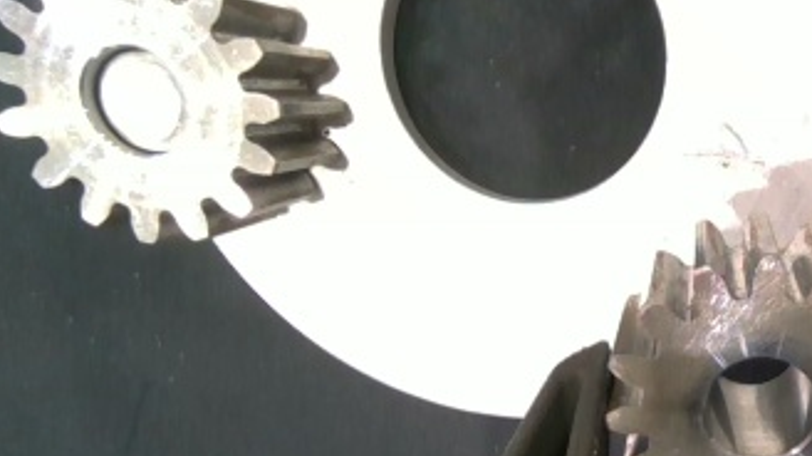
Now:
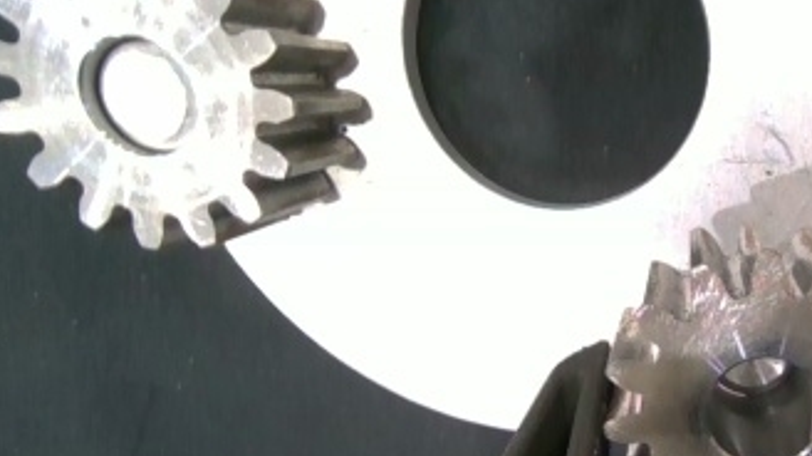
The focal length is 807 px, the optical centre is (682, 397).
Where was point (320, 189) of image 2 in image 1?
[305, 188]
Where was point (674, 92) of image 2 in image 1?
[634, 94]
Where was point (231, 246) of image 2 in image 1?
[221, 242]
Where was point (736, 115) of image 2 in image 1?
[693, 112]
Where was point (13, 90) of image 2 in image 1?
[19, 98]
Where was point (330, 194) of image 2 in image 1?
[314, 193]
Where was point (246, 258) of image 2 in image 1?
[234, 255]
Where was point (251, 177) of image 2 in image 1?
[240, 174]
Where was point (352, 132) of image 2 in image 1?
[334, 135]
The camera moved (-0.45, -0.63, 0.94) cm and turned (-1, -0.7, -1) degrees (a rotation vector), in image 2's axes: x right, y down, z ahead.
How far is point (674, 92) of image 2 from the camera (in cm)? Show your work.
In image 1: (634, 94)
Lens distortion: small
With the camera's turn undone = (634, 94) rotated by (1, 0.7, 1) degrees = (649, 77)
Shift in x = 649 - 674 = -25 px
Pixels from centre = 649 - 682 = -33 px
Depth = (focal length × move right - pixels from centre × move ahead) / shift = (807 × (-0.45) - (-33) × 0.94) / (-25) = (-363.15 - (-31.02)) / (-25) = -332.13 / (-25) = 13.3 cm
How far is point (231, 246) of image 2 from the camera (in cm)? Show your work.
In image 1: (221, 242)
Lens distortion: small
With the camera's turn undone = (221, 242) rotated by (1, 0.7, 1) degrees = (235, 221)
Shift in y = 221 - 246 = -25 px
Pixels from centre = 221 - 397 = -176 px
Depth = (focal length × move down - pixels from centre × move ahead) / shift = (807 × (-0.63) - (-176) × 0.94) / (-25) = (-508.41 - (-165.44)) / (-25) = -342.97 / (-25) = 13.7 cm
